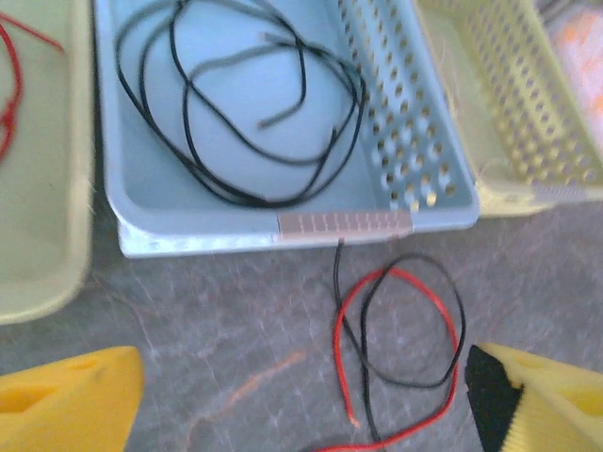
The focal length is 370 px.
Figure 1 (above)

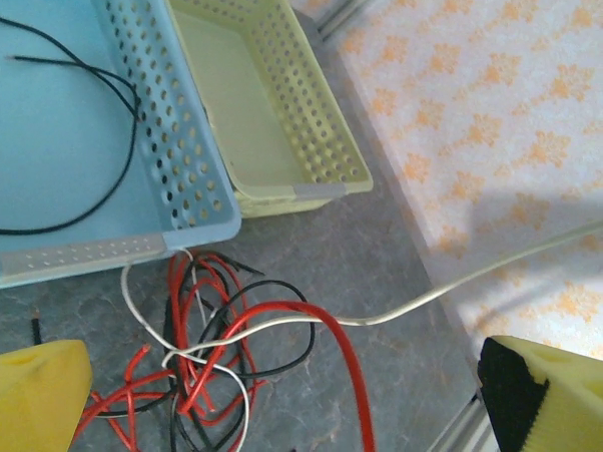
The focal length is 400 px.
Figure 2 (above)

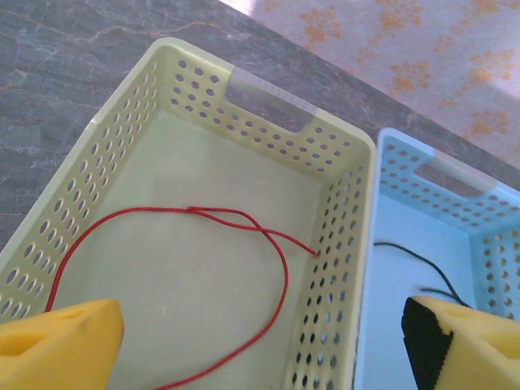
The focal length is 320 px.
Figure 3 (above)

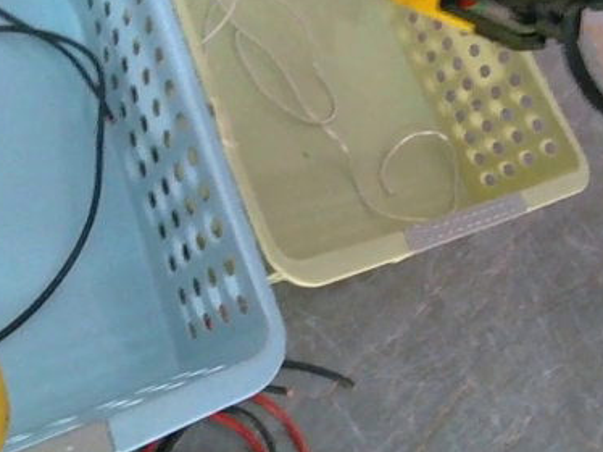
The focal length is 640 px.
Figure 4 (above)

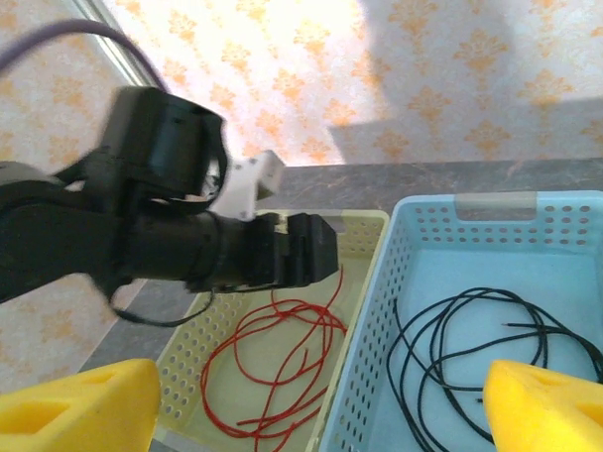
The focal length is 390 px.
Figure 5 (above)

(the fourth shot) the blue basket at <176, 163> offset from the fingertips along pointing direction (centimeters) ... 16
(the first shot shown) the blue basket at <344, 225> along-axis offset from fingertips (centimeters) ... 9
